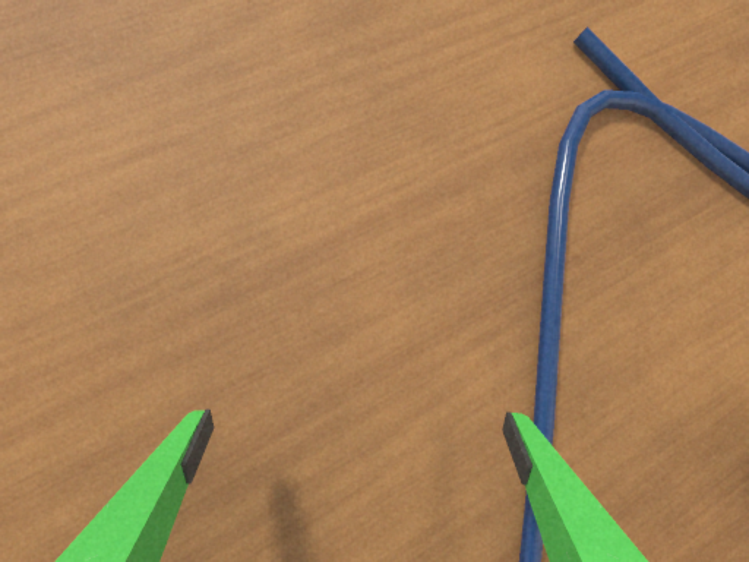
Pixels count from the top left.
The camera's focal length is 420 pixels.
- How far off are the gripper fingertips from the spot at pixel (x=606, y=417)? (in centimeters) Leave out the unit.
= 10.3
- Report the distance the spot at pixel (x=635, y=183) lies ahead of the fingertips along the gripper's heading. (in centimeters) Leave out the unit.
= 8.7
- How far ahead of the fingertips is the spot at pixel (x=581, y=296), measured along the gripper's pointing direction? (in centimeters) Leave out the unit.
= 5.8
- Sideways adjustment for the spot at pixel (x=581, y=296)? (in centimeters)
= right 8.2
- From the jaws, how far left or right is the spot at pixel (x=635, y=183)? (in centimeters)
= right 10.9
